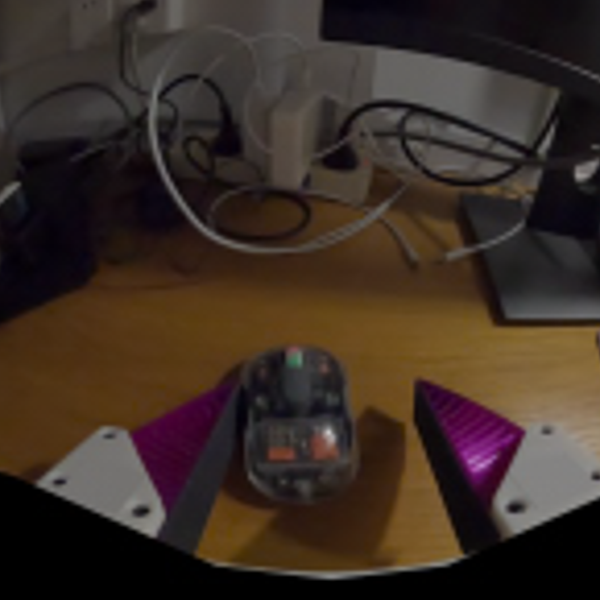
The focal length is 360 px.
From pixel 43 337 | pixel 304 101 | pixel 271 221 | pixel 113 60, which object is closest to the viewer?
pixel 43 337

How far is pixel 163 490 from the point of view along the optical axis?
0.08m

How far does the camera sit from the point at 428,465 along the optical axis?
183mm

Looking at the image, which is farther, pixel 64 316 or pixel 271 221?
pixel 271 221

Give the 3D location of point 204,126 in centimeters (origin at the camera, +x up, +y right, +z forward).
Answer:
(20.9, -12.2, 39.9)

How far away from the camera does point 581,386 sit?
0.21 m

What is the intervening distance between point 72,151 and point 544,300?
58.8cm

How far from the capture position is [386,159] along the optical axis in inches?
15.83

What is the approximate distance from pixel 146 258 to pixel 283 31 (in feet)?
1.00

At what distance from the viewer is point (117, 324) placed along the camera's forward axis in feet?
0.81

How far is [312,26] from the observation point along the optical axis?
13.09 inches

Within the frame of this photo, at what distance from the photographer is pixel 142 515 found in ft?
0.24

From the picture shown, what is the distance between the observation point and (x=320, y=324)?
25.7 centimetres

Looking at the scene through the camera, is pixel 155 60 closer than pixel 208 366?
No

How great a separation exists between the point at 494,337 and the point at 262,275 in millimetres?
189

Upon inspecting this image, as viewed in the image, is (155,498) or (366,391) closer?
(155,498)

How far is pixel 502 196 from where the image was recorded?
36.8 cm

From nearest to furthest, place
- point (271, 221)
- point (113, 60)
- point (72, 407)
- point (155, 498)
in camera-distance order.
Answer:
point (155, 498) < point (72, 407) < point (271, 221) < point (113, 60)

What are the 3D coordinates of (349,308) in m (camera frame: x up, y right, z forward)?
(-0.006, 0.037, 0.268)

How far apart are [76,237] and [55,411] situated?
159mm

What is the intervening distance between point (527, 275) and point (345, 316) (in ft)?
0.57

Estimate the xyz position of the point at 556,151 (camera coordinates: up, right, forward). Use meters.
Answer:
(0.137, 0.247, 0.262)

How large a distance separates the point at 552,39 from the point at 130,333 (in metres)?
0.34
